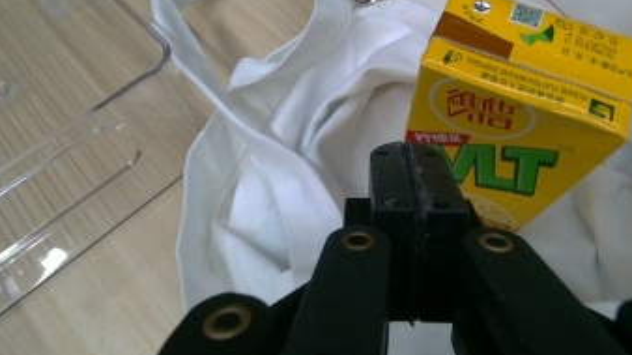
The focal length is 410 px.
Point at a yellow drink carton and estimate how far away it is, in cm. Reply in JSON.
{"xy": [526, 90], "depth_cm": 11.9}
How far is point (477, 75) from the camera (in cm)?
12.1
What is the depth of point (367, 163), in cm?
22.2
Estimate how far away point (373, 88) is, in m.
0.217
